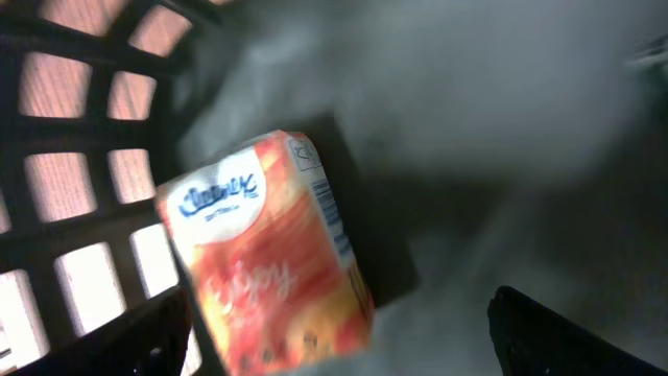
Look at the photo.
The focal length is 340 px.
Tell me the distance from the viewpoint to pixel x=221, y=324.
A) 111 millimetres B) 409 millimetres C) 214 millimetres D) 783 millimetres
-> A) 111 millimetres
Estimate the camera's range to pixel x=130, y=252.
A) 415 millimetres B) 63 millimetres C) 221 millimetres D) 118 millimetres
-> D) 118 millimetres
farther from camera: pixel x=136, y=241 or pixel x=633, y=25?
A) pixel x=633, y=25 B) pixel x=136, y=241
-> B) pixel x=136, y=241
